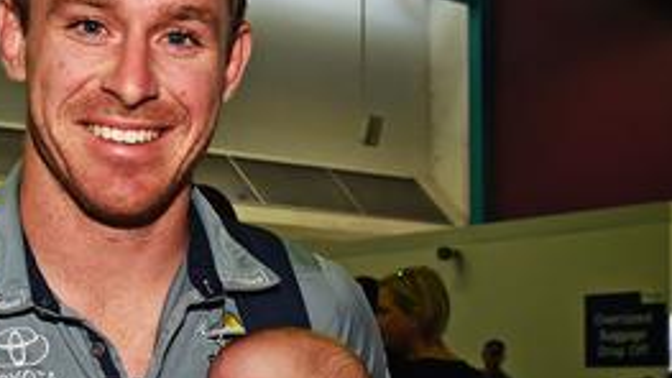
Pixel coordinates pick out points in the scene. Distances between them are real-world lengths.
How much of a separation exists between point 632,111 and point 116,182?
12196 mm

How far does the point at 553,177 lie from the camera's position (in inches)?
539

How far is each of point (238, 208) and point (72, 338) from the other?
31.8 ft

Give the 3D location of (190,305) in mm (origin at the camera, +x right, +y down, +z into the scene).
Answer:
(-192, 154, 1594)

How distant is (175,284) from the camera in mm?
1599

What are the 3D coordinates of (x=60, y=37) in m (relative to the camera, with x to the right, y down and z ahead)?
(-0.34, -0.19, 1.47)

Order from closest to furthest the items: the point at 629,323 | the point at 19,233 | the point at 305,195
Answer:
the point at 19,233 < the point at 629,323 < the point at 305,195

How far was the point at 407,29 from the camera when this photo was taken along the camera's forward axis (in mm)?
14120

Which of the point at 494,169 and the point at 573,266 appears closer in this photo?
the point at 573,266

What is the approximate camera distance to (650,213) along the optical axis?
960 cm

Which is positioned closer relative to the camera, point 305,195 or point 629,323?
point 629,323

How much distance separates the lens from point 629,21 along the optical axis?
43.5ft

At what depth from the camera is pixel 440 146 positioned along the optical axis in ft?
46.7

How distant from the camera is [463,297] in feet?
35.6

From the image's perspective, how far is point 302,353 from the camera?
5.23 feet

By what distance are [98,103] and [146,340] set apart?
1.06 ft

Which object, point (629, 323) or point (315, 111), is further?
point (315, 111)

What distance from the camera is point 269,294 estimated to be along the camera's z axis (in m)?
1.66

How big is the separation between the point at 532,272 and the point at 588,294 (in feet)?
1.93

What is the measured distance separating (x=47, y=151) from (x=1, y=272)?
0.56 feet

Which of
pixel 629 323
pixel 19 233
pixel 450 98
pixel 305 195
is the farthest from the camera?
pixel 450 98

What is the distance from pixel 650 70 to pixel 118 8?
12.2 metres

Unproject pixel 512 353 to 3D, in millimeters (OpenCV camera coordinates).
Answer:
(1465, 1397, 10474)
